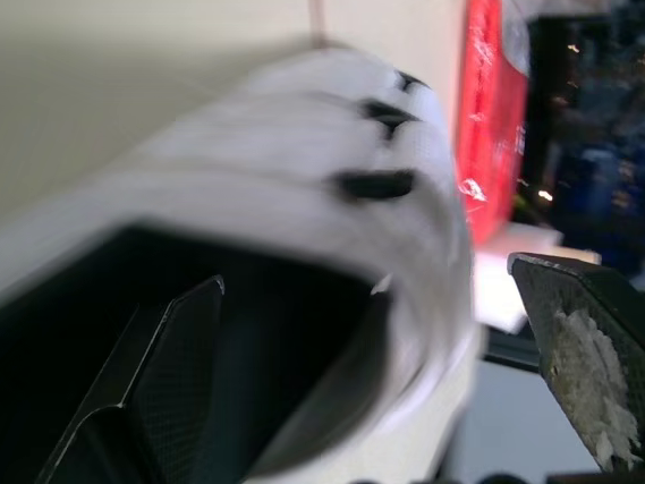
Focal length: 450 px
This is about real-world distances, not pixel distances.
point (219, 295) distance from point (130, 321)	27 mm.
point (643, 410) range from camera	60 mm.
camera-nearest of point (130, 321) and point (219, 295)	Point (130, 321).
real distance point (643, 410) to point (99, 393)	75 mm.
